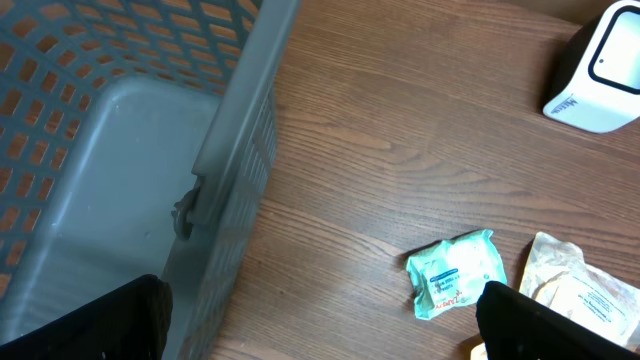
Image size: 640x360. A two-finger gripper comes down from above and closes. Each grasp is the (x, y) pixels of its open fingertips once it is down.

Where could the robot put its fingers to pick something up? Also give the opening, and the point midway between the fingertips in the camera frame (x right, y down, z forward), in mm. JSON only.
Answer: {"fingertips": [[438, 234], [462, 310]], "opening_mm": 90, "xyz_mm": [153, 107, 382]}

